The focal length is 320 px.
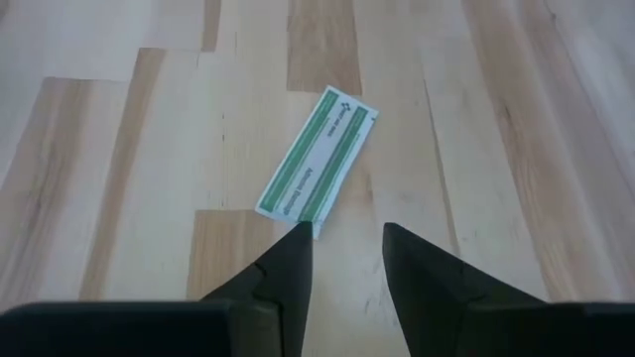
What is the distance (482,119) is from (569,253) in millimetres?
90

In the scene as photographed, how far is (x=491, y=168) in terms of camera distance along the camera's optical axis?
19.1 centimetres

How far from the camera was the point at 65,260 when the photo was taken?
0.143m

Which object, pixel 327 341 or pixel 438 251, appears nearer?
pixel 438 251

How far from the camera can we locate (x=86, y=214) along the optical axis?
0.499 feet

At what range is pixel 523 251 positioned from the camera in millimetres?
172

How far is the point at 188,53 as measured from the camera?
0.646 feet

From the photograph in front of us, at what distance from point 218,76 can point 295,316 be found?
0.527 ft

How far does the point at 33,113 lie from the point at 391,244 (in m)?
0.196

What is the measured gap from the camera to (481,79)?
0.218 m

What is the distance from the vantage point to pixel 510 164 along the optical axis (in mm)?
193

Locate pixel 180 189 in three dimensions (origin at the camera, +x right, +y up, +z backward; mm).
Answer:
(-70, -5, -162)

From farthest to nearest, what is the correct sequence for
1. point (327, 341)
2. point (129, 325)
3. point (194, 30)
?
point (194, 30), point (327, 341), point (129, 325)

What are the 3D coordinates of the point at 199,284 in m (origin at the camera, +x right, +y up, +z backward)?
(-0.054, -0.048, -0.146)

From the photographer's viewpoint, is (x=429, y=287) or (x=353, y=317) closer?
(x=429, y=287)

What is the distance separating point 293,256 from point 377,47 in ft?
0.599

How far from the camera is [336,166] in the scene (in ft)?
0.583
